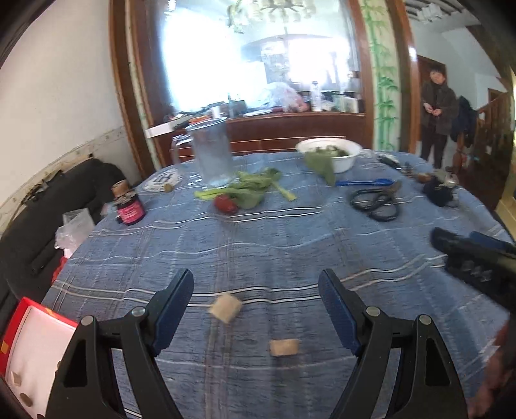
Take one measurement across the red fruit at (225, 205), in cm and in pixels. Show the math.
True size ≈ 4.5 cm
Edges: (215, 197), (235, 213)
Size in the image = √((235 - 215)² + (213 - 197)²) = 26 px
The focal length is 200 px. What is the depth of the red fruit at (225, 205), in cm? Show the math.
Distance from the camera = focal length · true size / size in the image = 200 · 4.5 / 26 = 34.6 cm
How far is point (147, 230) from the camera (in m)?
0.326
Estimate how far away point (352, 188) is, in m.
0.347
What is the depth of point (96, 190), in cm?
89.9
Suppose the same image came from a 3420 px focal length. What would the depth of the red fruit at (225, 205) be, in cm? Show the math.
Distance from the camera = focal length · true size / size in the image = 3420 · 4.5 / 26 = 591.9 cm
